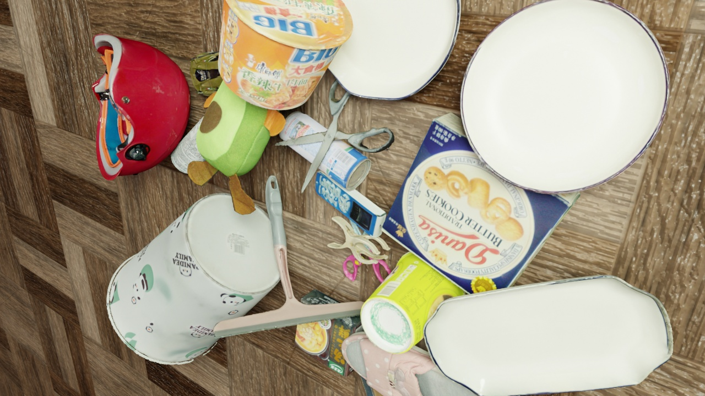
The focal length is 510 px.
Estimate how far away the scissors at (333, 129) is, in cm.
68.2
